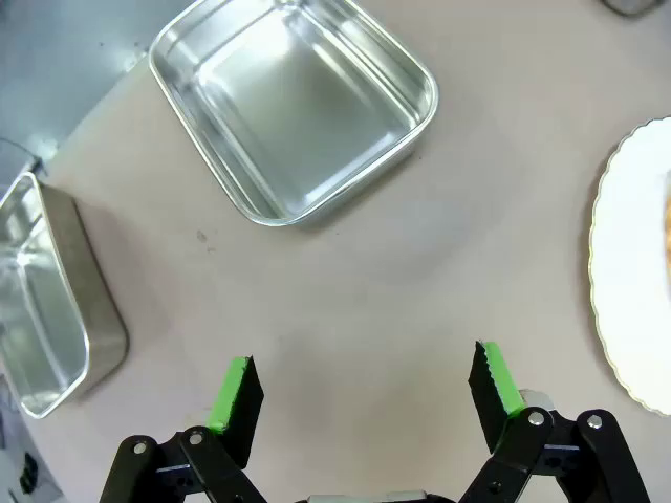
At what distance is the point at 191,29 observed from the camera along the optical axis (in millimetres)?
230

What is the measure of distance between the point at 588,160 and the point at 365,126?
0.157 metres

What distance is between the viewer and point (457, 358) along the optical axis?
222 mm

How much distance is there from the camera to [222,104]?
25.7 cm

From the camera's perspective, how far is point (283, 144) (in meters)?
0.249

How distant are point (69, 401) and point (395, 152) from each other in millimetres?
339

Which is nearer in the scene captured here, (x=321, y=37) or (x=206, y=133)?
(x=206, y=133)

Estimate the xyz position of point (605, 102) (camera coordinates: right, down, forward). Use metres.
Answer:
(0.200, -0.115, 0.214)

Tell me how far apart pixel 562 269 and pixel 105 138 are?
373mm

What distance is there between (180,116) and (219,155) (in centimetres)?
3.5

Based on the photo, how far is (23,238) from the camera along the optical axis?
28.1cm

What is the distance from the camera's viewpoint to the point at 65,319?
10.76 inches

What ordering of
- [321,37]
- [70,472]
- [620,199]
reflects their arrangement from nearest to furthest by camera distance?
1. [620,199]
2. [321,37]
3. [70,472]

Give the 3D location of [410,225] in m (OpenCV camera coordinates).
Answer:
(0.047, -0.020, 0.234)

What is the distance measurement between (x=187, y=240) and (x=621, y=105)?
340 millimetres

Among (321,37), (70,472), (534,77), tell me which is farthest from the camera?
(70,472)

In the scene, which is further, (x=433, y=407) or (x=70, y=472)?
(x=70, y=472)

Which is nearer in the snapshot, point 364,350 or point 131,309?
point 364,350

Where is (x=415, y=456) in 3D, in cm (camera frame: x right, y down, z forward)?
(5.2, 13.0, 22.1)

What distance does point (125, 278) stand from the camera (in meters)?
0.268

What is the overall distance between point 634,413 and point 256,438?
27.3 cm

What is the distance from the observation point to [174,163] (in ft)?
0.874

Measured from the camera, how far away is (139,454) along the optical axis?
3.30 inches
